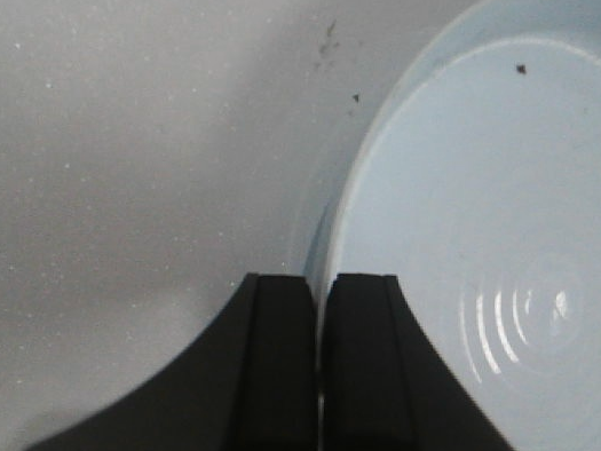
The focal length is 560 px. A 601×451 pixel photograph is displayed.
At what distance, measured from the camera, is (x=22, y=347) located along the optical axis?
5.16 inches

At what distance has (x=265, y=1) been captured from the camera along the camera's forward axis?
0.144 m

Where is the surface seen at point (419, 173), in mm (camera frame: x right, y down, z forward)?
(33, -15, 156)

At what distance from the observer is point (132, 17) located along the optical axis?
0.438 feet

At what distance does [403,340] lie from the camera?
94mm

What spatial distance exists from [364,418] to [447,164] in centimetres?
10.0

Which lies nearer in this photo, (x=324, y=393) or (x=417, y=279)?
(x=324, y=393)

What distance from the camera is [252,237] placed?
0.484 feet

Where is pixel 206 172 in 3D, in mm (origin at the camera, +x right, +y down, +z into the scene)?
(-24, -13, 142)

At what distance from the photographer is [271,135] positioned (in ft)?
0.483

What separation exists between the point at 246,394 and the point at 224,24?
0.317 feet

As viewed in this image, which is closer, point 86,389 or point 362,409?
point 362,409

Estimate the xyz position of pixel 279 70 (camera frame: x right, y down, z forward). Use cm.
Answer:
(-0.5, -4.1, 14.7)

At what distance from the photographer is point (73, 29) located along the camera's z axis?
5.10 inches

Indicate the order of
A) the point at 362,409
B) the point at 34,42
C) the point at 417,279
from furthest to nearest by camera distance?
the point at 417,279 > the point at 34,42 > the point at 362,409

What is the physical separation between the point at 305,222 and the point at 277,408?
79 mm

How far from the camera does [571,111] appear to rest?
0.176 meters

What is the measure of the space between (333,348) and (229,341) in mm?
17

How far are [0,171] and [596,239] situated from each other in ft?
0.570

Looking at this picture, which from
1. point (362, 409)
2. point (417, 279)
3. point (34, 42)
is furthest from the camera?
point (417, 279)

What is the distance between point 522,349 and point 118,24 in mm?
146

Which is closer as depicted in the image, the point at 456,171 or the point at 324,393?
the point at 324,393

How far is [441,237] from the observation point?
0.524 feet
